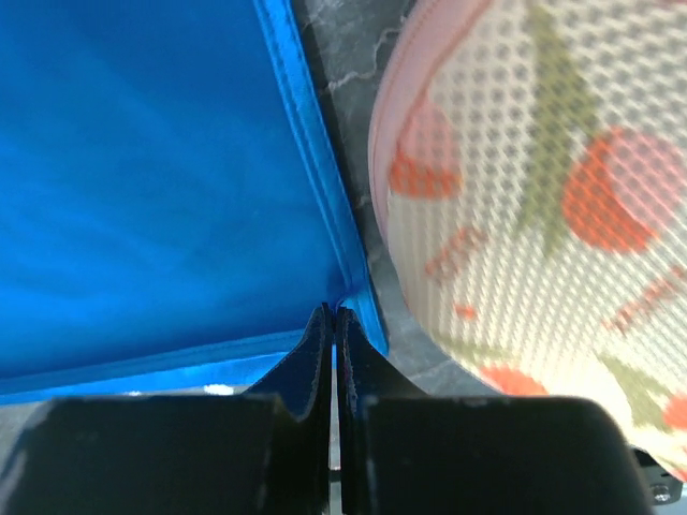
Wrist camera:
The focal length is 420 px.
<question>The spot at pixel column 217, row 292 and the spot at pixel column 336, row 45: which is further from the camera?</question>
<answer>The spot at pixel column 217, row 292</answer>
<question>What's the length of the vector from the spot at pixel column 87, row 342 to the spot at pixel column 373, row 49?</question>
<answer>17.4 centimetres</answer>
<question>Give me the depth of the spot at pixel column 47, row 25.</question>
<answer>10.1 centimetres</answer>
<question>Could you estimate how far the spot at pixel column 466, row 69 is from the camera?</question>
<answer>7.2 centimetres</answer>
